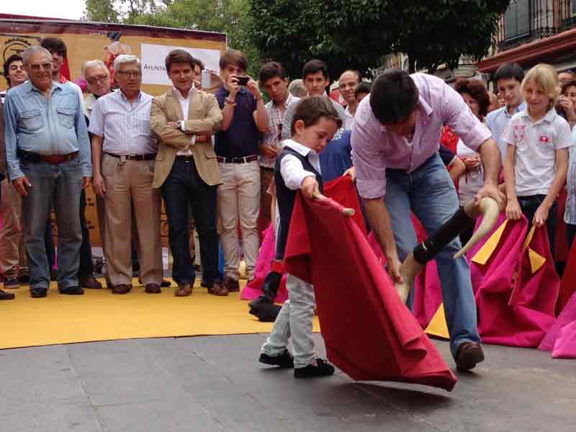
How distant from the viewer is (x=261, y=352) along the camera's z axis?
5680 millimetres

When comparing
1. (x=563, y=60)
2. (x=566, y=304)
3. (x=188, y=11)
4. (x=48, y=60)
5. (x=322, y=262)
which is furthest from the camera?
(x=188, y=11)

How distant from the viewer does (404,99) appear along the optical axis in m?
4.74

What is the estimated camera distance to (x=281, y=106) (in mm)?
9266

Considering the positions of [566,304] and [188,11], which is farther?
[188,11]

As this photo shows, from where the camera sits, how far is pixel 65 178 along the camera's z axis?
8.85 m

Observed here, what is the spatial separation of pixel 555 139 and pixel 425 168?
6.42 feet

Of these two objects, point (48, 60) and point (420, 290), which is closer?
point (420, 290)

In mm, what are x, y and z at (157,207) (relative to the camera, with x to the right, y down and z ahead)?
(-1212, -83, 9242)

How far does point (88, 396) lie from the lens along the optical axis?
4777 millimetres

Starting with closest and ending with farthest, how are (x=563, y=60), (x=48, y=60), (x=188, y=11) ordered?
(x=48, y=60) < (x=563, y=60) < (x=188, y=11)

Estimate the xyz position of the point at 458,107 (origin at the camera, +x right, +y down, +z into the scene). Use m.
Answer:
(0.89, -0.56, 5.19)

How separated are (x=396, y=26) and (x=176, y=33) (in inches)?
463

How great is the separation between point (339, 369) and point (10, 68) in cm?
596

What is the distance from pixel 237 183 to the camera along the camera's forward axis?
9234 millimetres

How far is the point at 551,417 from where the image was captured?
4316 mm

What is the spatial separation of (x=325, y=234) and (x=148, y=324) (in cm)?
267

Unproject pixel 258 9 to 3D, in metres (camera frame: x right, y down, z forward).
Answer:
(-0.95, -6.57, 31.64)

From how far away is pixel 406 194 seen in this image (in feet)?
18.3

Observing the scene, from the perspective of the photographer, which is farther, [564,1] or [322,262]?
[564,1]

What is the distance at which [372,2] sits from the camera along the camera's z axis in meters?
23.2

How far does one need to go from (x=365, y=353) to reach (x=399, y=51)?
65.0 ft

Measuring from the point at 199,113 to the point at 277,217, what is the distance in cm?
296
